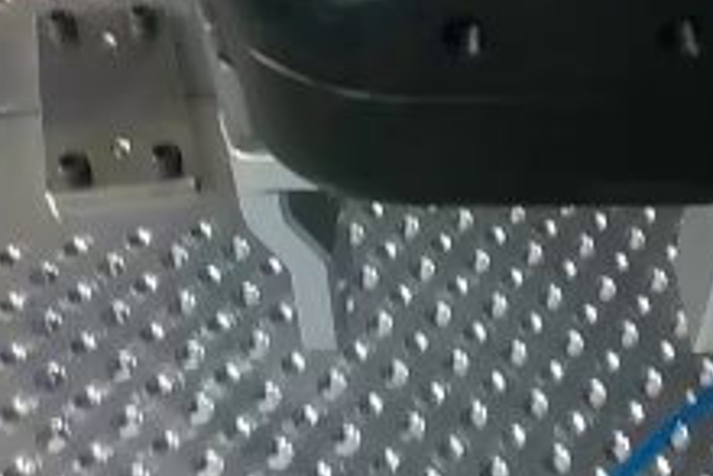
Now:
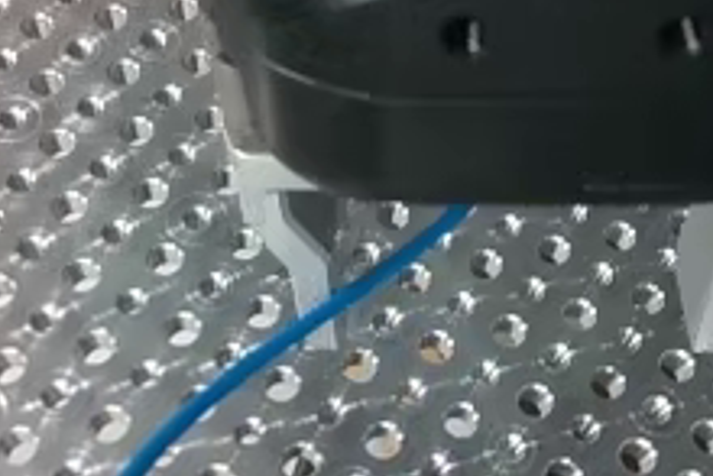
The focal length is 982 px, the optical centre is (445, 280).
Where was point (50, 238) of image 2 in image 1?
out of view
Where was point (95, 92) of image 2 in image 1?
[229, 363]
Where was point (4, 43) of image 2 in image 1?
[152, 320]
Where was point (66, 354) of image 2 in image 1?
out of view
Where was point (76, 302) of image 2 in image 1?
out of view
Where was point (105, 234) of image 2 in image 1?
out of view
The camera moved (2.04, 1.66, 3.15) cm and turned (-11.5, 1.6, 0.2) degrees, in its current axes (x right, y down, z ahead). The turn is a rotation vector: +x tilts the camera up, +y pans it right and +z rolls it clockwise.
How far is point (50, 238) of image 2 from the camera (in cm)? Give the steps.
Same point in image 1: out of view, so can't triangulate
Depth ≈ 24.8 cm
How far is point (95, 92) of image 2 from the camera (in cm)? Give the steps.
Same point in image 1: (229, 363)
Lens distortion: small
With the camera's turn undone = (229, 363) rotated by (11.5, -1.6, -0.2) degrees = (199, 166)
Shift in x = 199 - 95 = 104 px
Pixels from centre = 199 - 445 = -246 px
Depth = (focal length · move right - pixels from centre · move ahead) / shift = (982 · 2.04 - (-246) · 3.15) / 104 = (2003.28 - (-774.9)) / 104 = 2778.18 / 104 = 26.7 cm
